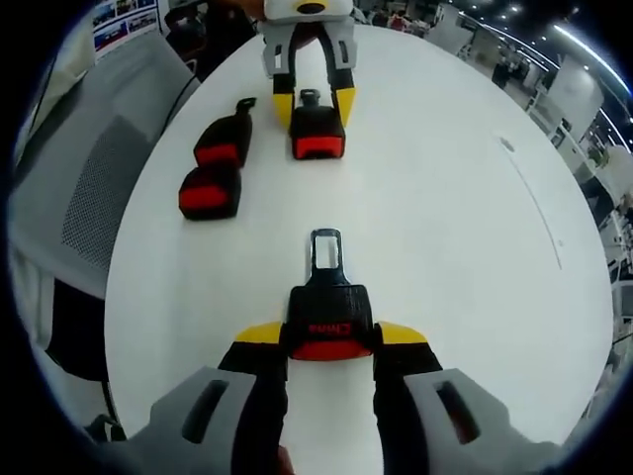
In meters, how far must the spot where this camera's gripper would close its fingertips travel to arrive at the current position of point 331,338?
0.02

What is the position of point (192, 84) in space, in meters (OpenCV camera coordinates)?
(-0.276, -0.328, 0.293)

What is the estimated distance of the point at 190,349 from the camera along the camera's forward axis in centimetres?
11.8

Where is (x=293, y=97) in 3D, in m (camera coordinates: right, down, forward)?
(-0.029, -0.144, 0.180)

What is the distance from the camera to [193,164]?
197mm

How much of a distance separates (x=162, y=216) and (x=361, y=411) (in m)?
0.24

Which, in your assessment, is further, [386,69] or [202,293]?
[386,69]

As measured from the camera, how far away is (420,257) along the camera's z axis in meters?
0.16

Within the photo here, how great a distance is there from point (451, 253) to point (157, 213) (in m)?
0.29

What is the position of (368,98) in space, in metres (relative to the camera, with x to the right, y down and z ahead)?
(0.072, -0.218, 0.270)

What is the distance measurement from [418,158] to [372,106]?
11.6cm

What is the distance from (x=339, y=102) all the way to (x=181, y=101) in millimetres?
321

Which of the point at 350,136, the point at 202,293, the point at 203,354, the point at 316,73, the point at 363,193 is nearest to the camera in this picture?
the point at 203,354

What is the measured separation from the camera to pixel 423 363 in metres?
0.07

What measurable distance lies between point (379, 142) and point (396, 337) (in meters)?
0.21

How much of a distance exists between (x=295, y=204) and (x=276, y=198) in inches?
0.71

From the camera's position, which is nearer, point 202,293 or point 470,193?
point 202,293

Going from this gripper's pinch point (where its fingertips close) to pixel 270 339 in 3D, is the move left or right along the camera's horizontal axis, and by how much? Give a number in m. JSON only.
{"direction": "left", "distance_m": 0.028}

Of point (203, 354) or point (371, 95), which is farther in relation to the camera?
point (371, 95)

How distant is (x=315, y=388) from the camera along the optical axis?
0.12m

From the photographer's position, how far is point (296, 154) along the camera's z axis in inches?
7.34

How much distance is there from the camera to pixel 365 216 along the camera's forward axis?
0.17 metres

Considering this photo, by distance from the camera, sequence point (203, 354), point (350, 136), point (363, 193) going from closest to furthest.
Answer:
point (203, 354) < point (363, 193) < point (350, 136)

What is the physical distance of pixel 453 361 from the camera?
0.402 ft

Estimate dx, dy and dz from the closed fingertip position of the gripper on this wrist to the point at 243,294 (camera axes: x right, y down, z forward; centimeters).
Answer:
(-6.0, -2.1, 1.5)

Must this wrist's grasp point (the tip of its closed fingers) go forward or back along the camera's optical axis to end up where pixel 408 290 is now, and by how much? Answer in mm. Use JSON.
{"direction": "forward", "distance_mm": 23}

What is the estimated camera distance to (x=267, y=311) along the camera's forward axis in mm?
137
